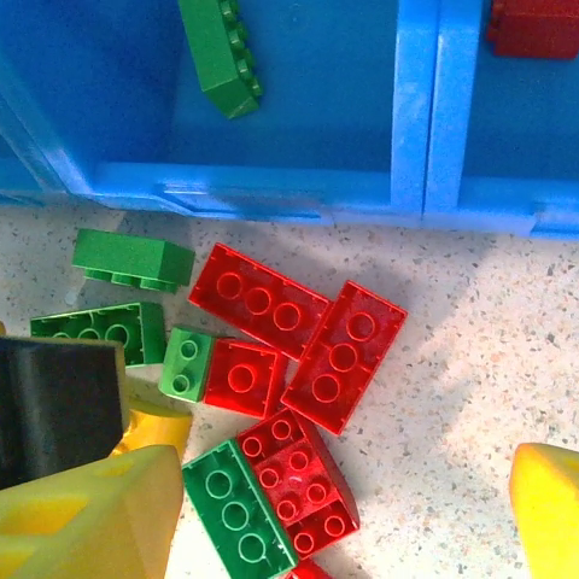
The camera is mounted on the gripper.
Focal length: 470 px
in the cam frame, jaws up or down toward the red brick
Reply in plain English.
It's up.
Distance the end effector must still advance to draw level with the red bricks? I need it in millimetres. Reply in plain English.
113 millimetres along the approach axis.
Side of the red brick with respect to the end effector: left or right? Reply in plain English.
Right, as far as I can tell.
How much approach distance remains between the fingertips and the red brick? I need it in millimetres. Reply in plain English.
Still 169 millimetres.
